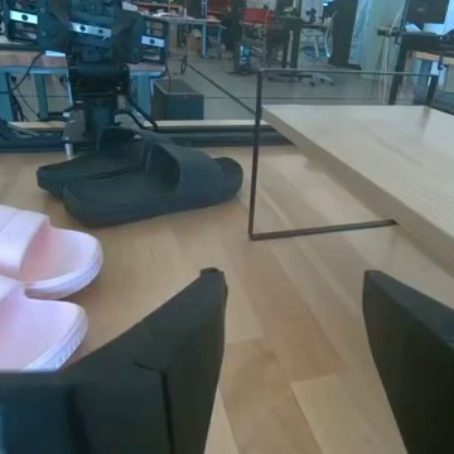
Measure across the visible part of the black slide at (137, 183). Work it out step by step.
Real span ≈ 22.6 cm
Opposite edges: (63, 199), (238, 163)
Span in pixels = √((238 − 63)² + (199 − 163)²) = 179 px
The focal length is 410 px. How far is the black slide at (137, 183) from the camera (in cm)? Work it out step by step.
Depth = focal length × real span ÷ span in pixels = 410 × 22.6 ÷ 179 = 51.8 cm
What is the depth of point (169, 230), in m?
0.46
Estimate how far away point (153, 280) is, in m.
0.38
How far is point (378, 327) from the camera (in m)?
0.09
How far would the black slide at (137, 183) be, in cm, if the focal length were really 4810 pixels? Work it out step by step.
Depth = focal length × real span ÷ span in pixels = 4810 × 22.6 ÷ 179 = 607.3 cm
